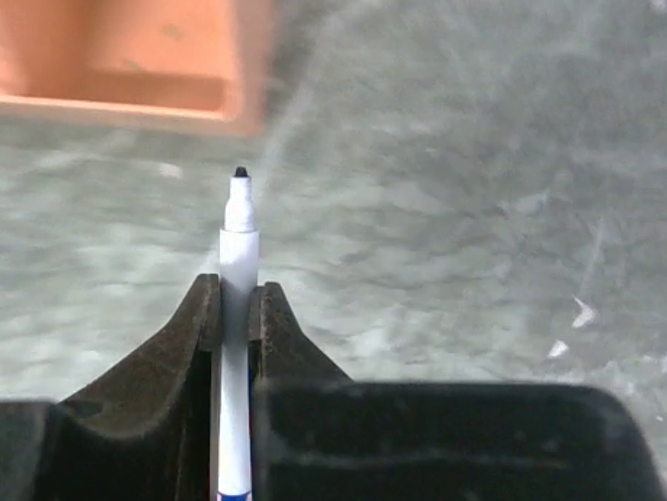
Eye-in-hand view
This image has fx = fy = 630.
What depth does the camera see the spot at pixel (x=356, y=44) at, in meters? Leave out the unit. 0.240
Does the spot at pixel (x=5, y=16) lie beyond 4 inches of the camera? yes
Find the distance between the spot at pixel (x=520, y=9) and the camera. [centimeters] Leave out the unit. 23.5
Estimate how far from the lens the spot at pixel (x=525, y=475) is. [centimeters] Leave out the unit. 3.3
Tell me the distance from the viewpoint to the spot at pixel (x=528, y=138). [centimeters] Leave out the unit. 23.6
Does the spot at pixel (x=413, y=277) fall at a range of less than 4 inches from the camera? no
